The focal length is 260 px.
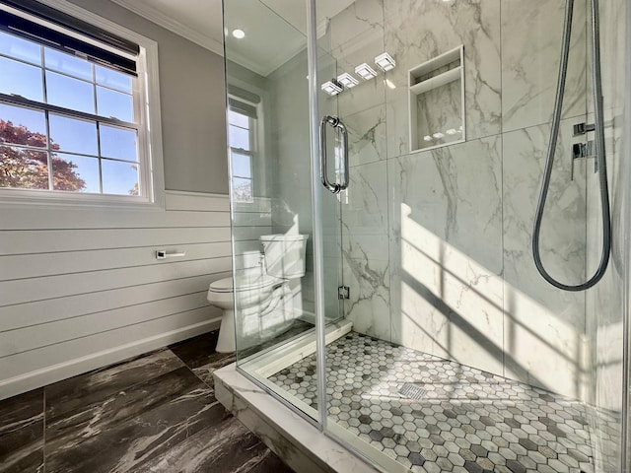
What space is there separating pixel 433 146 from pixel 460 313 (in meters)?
1.04

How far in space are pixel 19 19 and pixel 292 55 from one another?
5.19 ft

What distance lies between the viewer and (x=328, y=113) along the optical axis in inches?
66.4

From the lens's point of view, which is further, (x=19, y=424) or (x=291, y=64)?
(x=291, y=64)

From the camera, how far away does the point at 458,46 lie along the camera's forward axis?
4.85 ft

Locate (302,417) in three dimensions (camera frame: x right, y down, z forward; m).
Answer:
(-0.05, 0.74, 1.07)

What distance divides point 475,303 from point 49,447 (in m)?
2.14

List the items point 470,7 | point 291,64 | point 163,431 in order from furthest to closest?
point 291,64, point 470,7, point 163,431

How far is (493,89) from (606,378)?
1.35m

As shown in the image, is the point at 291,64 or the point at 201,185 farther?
the point at 201,185

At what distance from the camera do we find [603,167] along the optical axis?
822 mm

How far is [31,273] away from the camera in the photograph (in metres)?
1.51

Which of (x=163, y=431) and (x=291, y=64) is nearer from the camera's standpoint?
(x=163, y=431)

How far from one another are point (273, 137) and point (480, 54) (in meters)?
1.37

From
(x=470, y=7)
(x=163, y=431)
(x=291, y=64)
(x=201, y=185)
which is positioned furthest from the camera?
(x=201, y=185)

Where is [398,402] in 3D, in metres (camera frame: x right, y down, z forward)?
(0.39, 0.78, 1.23)

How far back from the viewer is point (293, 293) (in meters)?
1.92

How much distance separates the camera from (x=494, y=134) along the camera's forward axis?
1396 millimetres

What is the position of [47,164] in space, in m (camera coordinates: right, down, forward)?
(-1.67, -0.45, 1.63)

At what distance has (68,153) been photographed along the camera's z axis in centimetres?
171

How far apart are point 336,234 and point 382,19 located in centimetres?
149

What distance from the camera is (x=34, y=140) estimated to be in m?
1.60

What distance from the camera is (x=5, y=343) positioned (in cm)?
144
